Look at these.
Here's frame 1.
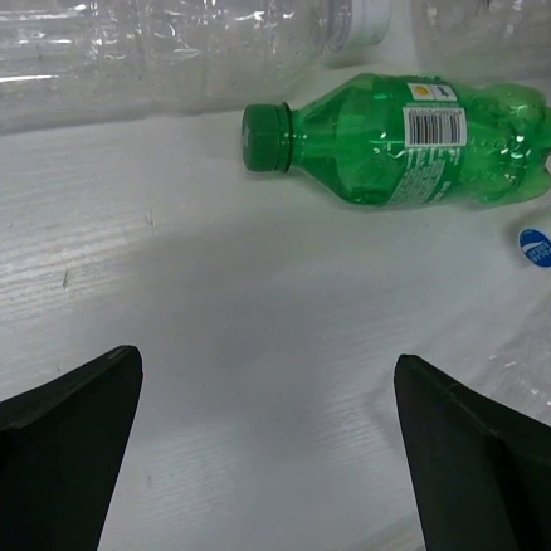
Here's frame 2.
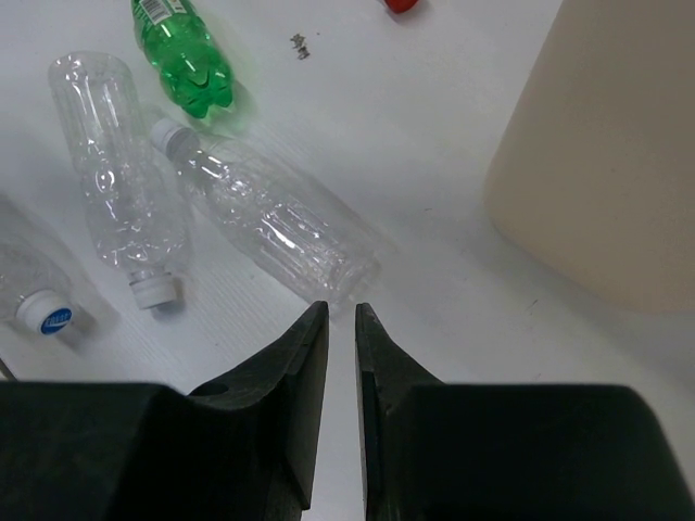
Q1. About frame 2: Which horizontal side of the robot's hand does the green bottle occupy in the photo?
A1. left

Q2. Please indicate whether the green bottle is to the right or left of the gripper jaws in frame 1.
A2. right

